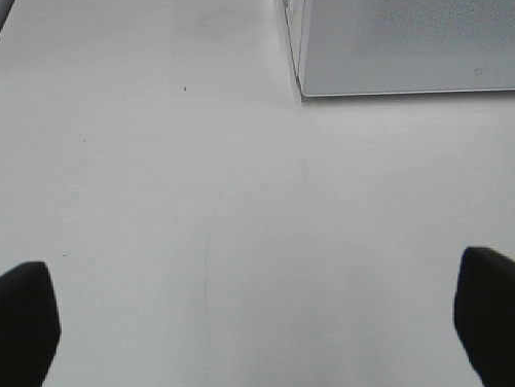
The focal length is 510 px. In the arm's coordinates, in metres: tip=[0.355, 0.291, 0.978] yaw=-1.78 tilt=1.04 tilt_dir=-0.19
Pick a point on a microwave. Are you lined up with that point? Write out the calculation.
Microwave: at (373, 31)
Spot straight below the gripper: below the picture
Offset right in the picture: about 0.108 m
Offset up in the picture: about 0.360 m
Picture right, in the arm's axes = (cos(yaw), sin(yaw)) = (cos(-1.78), sin(-1.78)) = (-0.208, -0.978)
Picture up, in the arm's axes = (-sin(yaw), cos(yaw)) = (0.978, -0.208)
Move = offset right * picture right + offset up * picture up = 0.108 * (-0.208, -0.978) + 0.360 * (0.978, -0.208) = (0.330, -0.181) m
Target = tip + move = (0.355, 0.291) + (0.330, -0.181) = (0.685, 0.110) m
Length of the move = sqrt(0.330^2 + (-0.181)^2) = 0.376 m
Lined up (within 0.02 m)? 0.376 >= 0.02, so no
